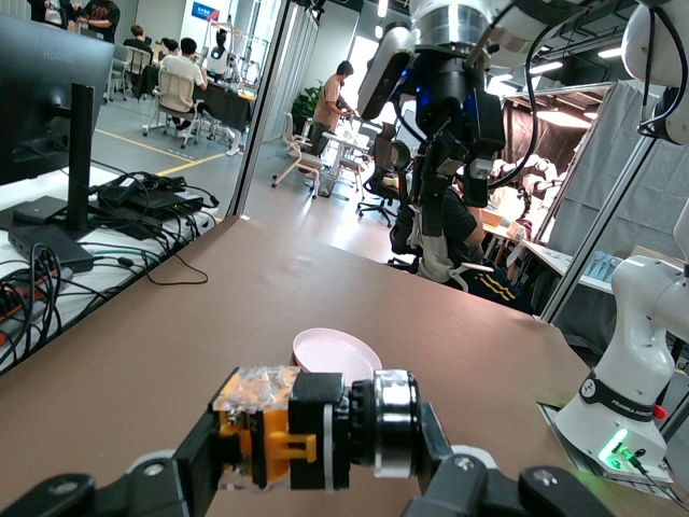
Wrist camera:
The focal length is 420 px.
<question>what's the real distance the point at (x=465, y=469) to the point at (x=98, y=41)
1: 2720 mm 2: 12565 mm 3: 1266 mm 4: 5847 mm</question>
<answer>3: 1266 mm</answer>
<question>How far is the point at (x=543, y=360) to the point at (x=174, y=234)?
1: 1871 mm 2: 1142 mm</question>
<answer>2: 1142 mm</answer>
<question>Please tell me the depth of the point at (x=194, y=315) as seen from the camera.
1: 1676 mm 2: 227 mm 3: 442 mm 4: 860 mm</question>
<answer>4: 860 mm</answer>
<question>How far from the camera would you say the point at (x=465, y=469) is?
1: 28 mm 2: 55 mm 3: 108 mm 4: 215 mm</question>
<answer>3: 108 mm</answer>
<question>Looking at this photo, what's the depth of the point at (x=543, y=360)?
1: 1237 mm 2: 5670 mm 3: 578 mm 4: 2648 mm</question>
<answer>1: 1237 mm</answer>
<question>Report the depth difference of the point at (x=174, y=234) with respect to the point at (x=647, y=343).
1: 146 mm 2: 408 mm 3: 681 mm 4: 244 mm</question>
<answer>2: 408 mm</answer>
